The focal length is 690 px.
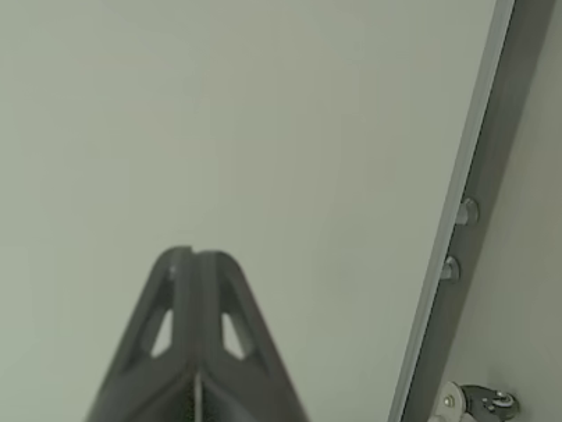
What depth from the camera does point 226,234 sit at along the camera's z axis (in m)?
0.796

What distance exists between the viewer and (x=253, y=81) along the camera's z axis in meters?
0.711

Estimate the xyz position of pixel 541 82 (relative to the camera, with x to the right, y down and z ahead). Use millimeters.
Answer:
(279, -139, 794)

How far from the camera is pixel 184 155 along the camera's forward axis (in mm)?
734

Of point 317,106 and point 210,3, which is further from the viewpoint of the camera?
point 317,106

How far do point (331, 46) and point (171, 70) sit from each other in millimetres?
164

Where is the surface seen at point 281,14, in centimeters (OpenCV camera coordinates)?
(0.0, -19.3, 68.3)

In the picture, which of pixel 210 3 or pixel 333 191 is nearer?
pixel 210 3

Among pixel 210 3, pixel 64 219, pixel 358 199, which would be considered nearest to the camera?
pixel 210 3

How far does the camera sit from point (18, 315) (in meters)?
0.779

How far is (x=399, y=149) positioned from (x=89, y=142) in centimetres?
34.3

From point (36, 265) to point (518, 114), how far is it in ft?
1.906

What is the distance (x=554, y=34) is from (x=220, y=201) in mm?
395

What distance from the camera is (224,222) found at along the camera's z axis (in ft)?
2.590

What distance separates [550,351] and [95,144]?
54.0 cm

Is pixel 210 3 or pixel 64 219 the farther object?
pixel 64 219

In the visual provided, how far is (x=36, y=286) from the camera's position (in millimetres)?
766

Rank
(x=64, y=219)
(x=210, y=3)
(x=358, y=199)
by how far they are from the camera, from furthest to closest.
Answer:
(x=358, y=199), (x=64, y=219), (x=210, y=3)

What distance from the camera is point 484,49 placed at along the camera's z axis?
29.74 inches

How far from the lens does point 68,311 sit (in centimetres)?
79.6

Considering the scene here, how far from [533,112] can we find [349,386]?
43.0cm

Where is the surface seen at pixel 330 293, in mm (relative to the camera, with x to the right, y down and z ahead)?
(60, 103, 880)

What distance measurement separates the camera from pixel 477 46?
75.2 centimetres
